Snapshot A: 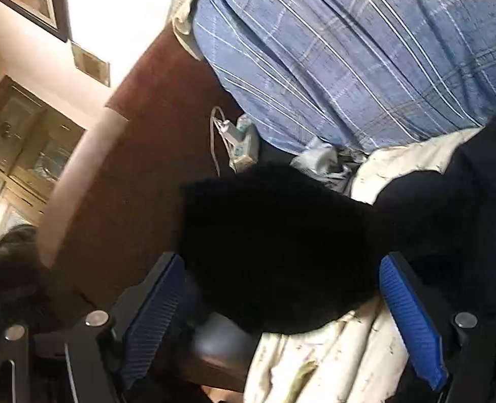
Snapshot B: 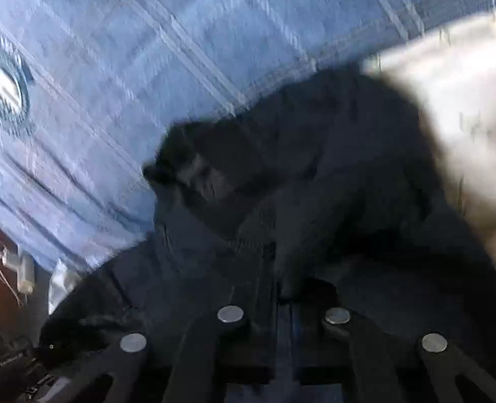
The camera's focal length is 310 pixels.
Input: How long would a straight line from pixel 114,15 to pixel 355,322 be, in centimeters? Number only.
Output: 29.9
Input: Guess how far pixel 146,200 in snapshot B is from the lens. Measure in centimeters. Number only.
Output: 40.4
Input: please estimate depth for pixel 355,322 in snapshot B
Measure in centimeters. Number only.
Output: 7.8
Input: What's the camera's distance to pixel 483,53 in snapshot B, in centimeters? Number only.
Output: 15.0
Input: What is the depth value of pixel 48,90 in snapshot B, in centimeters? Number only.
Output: 30.7
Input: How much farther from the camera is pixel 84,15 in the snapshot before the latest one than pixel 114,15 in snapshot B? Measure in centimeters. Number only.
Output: 91.1
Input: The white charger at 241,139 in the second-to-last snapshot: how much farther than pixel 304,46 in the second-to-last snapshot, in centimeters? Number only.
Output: 28.7
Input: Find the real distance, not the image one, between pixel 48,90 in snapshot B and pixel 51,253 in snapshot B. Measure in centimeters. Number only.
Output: 44.1
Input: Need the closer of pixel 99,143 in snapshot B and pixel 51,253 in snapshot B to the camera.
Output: pixel 99,143 in snapshot B
